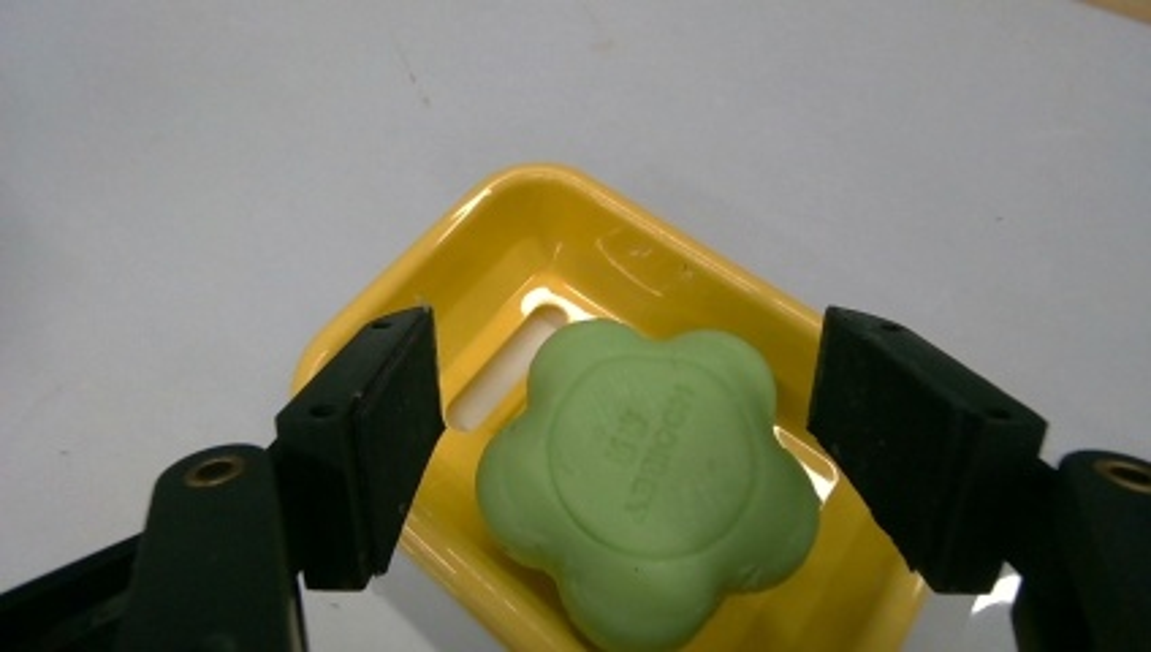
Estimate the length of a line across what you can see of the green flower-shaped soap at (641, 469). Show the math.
Actual span ~ 5.8 cm
Opposite edges: (555, 335), (726, 600)
Span in the image = sqrt((726 - 555)**2 + (600 - 335)**2) = 315 px
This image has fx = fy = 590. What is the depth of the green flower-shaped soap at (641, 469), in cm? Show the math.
Depth = focal length * actual span / span in the image = 590 * 5.8 / 315 = 10.9 cm
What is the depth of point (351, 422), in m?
0.068
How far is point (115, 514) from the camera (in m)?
0.152
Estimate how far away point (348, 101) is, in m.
0.220
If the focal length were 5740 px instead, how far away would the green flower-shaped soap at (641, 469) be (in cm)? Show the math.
Depth = focal length * actual span / span in the image = 5740 * 5.8 / 315 = 105.7 cm
